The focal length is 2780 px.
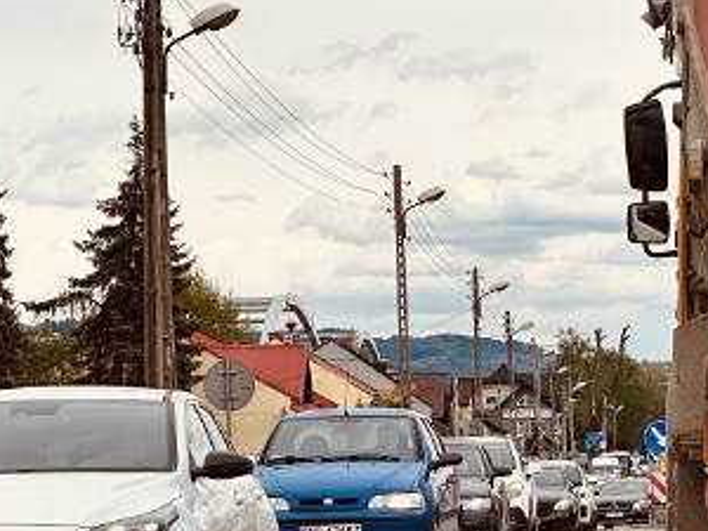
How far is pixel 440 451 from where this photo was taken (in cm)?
2626

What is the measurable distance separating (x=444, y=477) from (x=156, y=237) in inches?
330

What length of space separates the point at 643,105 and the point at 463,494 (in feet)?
82.0

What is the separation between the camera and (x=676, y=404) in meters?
7.95

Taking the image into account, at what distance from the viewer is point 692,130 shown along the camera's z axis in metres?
7.46

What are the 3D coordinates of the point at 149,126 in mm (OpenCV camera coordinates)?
(-2482, -1692, 33832)

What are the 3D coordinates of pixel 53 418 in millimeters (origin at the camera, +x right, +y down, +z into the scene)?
(-1575, 802, 14521)

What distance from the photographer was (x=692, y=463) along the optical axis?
786 cm

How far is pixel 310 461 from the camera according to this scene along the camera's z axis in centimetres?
2504

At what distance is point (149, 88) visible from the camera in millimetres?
34218

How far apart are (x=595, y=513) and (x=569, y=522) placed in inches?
625

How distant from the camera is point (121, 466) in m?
14.0

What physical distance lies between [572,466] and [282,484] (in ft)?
100

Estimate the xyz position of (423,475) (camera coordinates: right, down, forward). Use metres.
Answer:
(0.62, 1.86, 24.60)

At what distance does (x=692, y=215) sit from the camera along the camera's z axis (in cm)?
849

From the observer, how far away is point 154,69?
34475mm
